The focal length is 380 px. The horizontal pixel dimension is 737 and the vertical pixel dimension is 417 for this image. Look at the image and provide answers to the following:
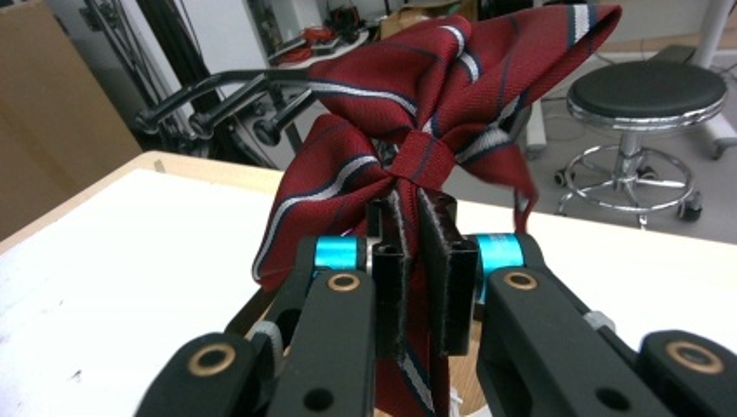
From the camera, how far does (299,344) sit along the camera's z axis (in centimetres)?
5.5

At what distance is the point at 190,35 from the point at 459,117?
54.58 inches

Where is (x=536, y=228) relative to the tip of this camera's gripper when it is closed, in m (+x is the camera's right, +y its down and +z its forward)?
(0.146, 0.013, 0.237)

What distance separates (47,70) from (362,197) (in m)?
2.01

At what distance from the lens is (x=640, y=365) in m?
0.05

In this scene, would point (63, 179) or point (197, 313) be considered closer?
point (197, 313)

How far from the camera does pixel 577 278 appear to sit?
0.28m

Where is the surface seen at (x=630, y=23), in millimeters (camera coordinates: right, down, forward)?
(977, -689, 1400)

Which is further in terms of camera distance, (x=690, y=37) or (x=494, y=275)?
(x=690, y=37)

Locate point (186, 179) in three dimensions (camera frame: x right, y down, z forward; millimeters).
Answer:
(-263, -40, 546)

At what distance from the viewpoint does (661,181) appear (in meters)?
1.06

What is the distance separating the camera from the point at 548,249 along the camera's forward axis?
0.32 m

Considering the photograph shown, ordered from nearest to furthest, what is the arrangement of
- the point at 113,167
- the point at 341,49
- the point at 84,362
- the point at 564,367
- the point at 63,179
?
the point at 564,367
the point at 84,362
the point at 63,179
the point at 113,167
the point at 341,49

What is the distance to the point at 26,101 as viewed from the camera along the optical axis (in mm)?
1495

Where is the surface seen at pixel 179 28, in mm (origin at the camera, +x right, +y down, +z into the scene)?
(-600, -570, 1194)

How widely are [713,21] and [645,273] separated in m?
1.54

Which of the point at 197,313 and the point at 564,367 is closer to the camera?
the point at 564,367

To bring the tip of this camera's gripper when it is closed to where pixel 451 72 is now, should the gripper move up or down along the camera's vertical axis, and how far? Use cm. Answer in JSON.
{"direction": "up", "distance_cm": 4.5}

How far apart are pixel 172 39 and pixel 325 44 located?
5.363 ft

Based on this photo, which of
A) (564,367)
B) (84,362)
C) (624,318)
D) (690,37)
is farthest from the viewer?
(690,37)

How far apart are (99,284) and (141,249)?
0.05 meters

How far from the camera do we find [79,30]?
6.229 ft

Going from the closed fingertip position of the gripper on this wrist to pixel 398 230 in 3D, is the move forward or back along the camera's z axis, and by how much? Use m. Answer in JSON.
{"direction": "back", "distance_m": 0.025}

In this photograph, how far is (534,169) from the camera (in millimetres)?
1418

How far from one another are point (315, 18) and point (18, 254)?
2.88m

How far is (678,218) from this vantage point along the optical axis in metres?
1.09

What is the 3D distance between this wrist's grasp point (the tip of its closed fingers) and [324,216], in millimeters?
22
